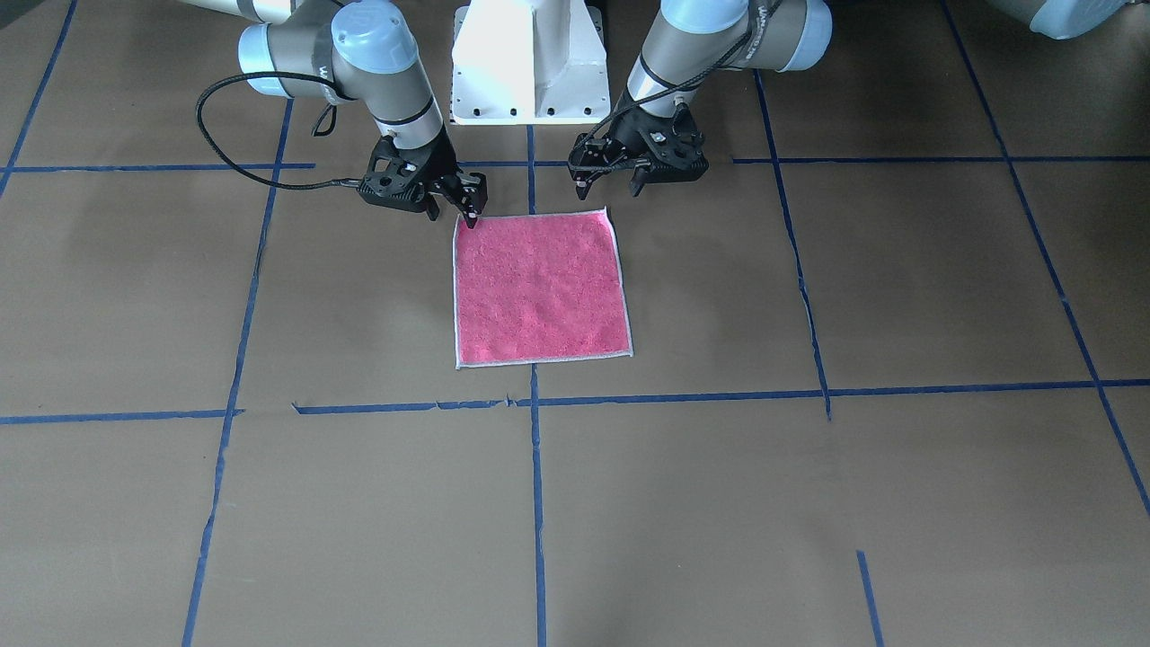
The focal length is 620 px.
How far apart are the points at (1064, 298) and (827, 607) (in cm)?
61.0
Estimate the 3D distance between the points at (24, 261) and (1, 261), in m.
0.03
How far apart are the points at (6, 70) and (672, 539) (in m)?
1.28
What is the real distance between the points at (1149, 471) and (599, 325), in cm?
76.1
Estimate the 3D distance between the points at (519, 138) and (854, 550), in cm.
77.1
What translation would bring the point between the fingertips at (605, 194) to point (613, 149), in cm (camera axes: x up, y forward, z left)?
3.4, -9.8, -0.4
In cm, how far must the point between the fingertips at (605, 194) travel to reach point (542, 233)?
12.6
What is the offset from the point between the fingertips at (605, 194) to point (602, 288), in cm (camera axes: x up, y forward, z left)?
-12.6, 5.2, 0.3
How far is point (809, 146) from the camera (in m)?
1.04
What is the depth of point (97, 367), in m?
0.83
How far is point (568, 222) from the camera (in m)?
0.95
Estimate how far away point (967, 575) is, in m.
0.77
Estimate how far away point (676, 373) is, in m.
0.86
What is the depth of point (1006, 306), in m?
0.93
